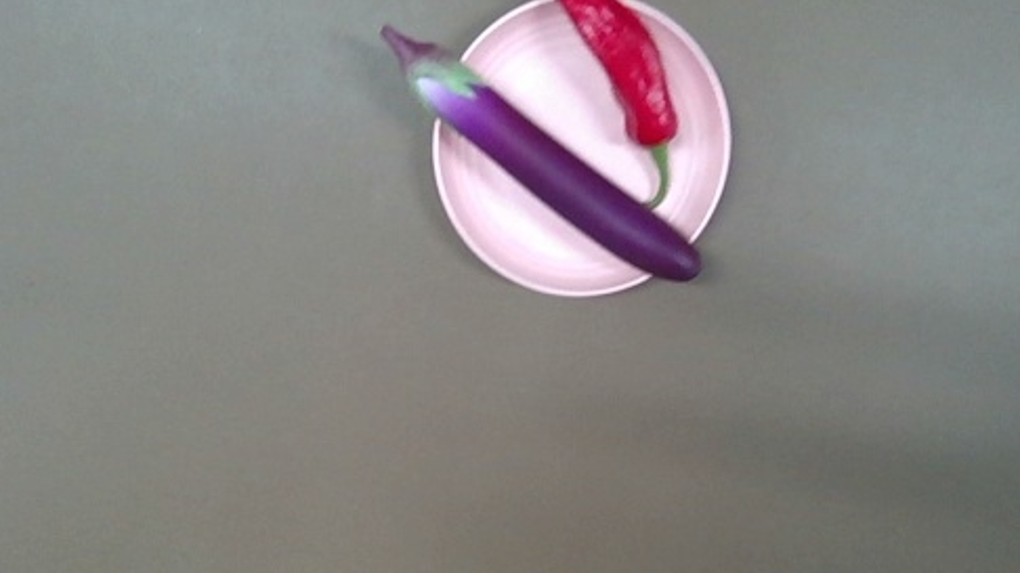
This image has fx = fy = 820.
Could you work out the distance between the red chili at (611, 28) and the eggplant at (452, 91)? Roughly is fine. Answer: about 11 cm
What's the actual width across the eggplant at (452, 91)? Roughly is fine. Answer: about 3 cm
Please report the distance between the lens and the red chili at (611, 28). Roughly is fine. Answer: about 50 cm
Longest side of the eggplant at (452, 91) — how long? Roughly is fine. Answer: about 25 cm
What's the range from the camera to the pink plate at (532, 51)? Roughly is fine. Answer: about 55 cm
